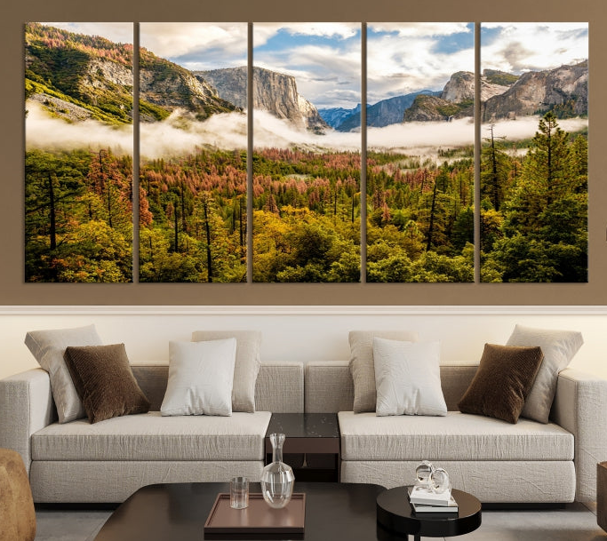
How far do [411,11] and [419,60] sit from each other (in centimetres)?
38

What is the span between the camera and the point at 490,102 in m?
5.06

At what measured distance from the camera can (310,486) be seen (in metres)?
3.17

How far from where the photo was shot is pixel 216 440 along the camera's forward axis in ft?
12.2

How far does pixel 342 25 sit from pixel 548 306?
266cm

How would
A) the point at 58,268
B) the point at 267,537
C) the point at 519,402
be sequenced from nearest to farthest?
the point at 267,537 < the point at 519,402 < the point at 58,268

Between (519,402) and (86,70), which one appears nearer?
(519,402)

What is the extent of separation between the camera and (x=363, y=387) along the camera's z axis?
4254mm

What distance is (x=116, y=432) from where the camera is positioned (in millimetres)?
3723

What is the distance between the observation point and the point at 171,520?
8.93ft

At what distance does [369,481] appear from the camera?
12.1 ft

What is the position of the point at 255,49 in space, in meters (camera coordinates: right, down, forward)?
(-0.37, -1.70, 5.04)

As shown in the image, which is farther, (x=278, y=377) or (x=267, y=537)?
(x=278, y=377)

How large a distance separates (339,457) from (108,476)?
4.26 feet

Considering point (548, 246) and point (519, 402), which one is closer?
point (519, 402)

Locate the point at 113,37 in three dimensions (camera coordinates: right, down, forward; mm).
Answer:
(-1458, -1785, 5028)

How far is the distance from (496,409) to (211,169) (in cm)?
269

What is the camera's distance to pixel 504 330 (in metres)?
4.93

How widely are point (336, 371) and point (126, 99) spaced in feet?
8.58

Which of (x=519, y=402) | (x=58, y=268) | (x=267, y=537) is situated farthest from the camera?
(x=58, y=268)

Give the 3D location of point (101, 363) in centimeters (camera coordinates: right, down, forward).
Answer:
(-124, 57, 404)

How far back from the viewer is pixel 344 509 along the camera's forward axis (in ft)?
9.31

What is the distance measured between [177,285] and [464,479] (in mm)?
2534
